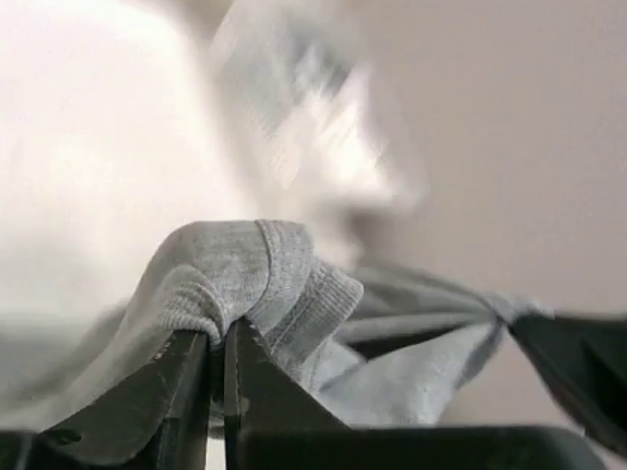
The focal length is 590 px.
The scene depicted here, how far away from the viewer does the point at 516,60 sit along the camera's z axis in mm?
792

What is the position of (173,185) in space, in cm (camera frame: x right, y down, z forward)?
(-13.6, -4.8, 56.0)

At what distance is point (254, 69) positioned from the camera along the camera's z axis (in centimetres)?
74.9

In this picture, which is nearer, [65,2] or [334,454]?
[334,454]

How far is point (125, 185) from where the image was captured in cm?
51.0

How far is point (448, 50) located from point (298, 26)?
0.209 metres

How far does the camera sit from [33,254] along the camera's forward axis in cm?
41.0

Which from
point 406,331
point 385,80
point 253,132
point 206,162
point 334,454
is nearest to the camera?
point 334,454

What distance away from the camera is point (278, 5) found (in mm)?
812

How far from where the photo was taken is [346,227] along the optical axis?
79.2cm

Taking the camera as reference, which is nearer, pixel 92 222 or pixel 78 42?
pixel 92 222

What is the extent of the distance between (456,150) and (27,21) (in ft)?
1.849

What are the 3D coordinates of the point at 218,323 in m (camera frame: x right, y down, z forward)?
(-0.022, 0.020, 0.131)

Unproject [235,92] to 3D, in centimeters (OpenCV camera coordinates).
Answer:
(-9.6, -17.3, 71.2)

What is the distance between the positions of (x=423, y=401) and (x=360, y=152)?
529 millimetres

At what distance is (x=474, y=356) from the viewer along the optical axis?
28.0 centimetres

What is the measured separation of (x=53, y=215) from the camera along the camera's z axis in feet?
1.433

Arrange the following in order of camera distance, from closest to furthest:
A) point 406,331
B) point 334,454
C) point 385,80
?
point 334,454
point 406,331
point 385,80

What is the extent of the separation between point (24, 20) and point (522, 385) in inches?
27.80

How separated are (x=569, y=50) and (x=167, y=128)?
495mm

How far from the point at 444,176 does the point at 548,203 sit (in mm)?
139

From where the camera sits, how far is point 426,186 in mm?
861
